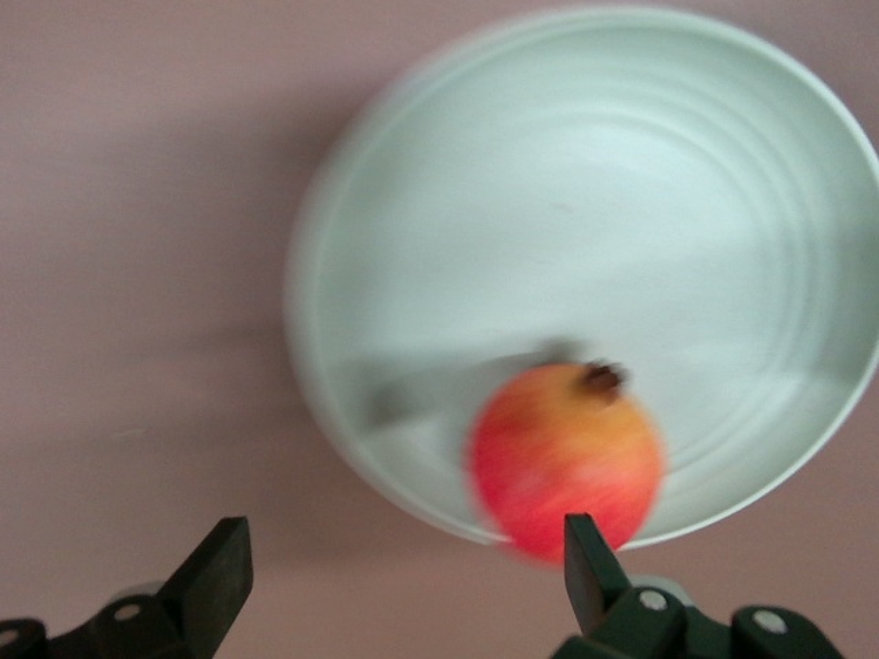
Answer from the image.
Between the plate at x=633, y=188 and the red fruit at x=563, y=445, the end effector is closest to the red fruit.
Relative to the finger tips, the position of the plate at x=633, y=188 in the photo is higher.
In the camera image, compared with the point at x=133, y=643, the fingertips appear higher.
